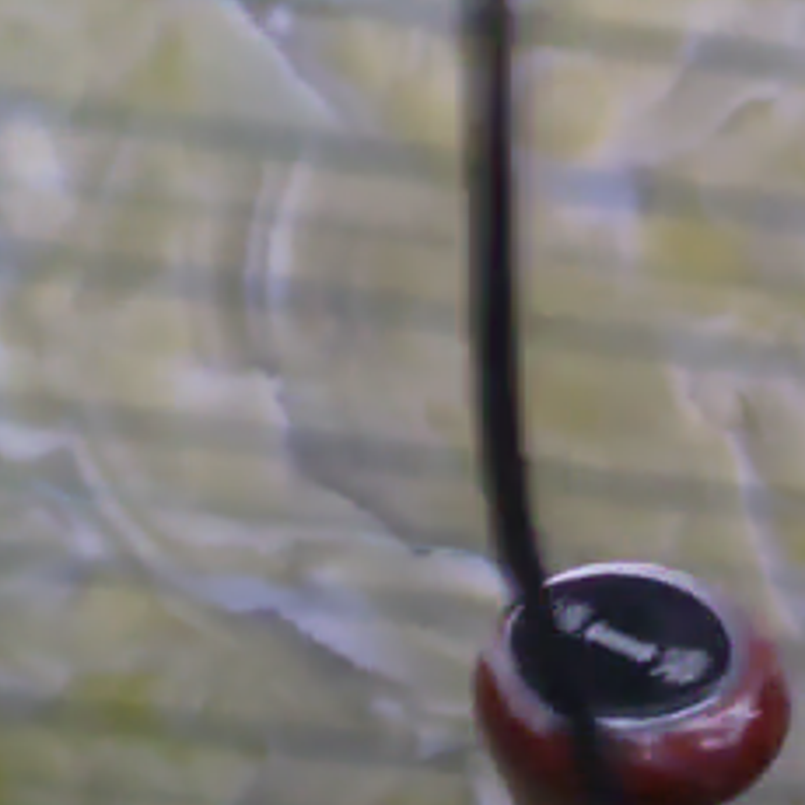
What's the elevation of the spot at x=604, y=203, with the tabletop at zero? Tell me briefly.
It's 0.0 centimeters up.
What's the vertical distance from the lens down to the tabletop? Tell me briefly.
The camera is at 43.9 centimeters.
